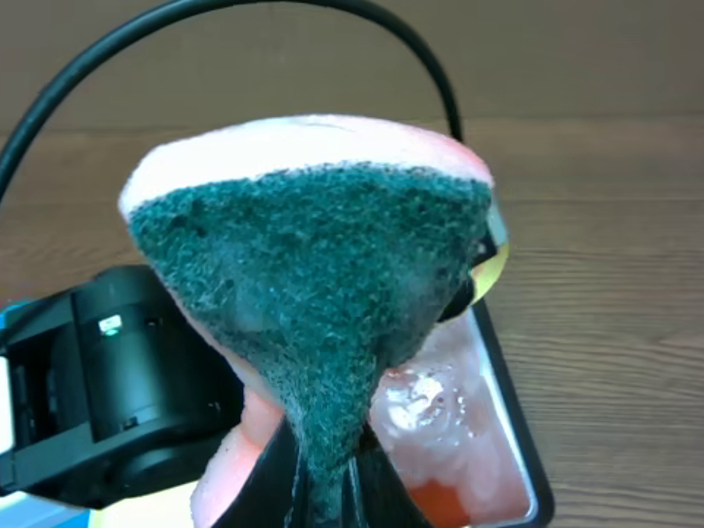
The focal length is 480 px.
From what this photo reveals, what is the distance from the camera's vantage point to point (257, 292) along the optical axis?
73 mm

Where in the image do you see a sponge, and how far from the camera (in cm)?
(314, 279), 7.2 cm

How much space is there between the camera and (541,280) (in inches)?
24.25

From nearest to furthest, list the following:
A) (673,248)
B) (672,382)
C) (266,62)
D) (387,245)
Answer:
(387,245)
(672,382)
(673,248)
(266,62)

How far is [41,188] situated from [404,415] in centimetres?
68.6

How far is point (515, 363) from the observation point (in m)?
0.562

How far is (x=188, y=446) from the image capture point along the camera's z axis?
0.161m

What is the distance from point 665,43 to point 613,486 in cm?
57.4

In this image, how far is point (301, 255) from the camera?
2.77 inches

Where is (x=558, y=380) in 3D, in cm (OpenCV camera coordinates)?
(23.1, 13.1, 55.0)

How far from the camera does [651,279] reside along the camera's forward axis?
1.996 ft

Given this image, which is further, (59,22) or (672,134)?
(672,134)

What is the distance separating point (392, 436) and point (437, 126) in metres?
0.489

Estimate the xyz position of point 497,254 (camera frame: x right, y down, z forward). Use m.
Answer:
(0.088, -0.006, 0.296)

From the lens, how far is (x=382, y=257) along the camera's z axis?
73mm

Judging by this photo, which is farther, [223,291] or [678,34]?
[678,34]

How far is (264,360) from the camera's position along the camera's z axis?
2.99 inches

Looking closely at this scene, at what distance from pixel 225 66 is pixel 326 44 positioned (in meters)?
0.161
